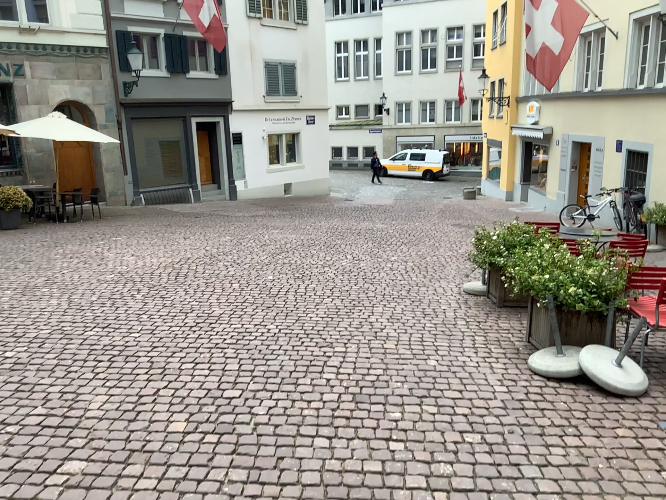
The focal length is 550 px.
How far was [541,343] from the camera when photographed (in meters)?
4.32

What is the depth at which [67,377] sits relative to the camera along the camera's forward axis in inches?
153

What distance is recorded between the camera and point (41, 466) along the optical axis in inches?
107

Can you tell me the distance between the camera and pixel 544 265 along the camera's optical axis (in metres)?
4.46

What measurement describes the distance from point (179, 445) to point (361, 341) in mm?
2180

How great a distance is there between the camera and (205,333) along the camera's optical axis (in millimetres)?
4941

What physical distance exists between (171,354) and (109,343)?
65 cm

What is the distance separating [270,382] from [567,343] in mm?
2304

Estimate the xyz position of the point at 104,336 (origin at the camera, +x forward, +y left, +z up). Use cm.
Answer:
(487, 197, -75)

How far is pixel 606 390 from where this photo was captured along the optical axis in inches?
149

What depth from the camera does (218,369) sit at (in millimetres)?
4078

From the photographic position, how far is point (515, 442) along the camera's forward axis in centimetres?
306

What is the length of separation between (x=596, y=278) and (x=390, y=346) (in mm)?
1691

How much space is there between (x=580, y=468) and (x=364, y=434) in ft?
3.68

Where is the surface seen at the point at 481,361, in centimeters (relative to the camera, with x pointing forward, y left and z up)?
(434, -121, -87)

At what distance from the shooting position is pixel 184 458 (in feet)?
9.25

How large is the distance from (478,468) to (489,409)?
76 cm

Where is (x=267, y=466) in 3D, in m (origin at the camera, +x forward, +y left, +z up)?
(2.77, 0.30, -1.08)
